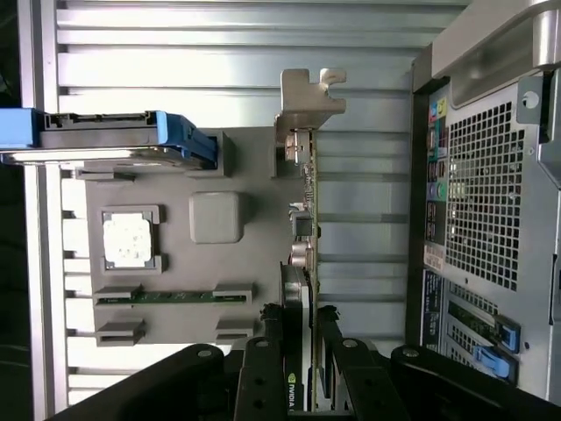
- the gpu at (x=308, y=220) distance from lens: 15.5 centimetres
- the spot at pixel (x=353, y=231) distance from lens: 33.8 centimetres
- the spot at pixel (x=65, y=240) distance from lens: 34.2 centimetres
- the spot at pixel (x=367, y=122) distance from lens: 32.9 centimetres
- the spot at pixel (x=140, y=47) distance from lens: 32.9 centimetres
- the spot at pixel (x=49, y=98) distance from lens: 33.2 centimetres
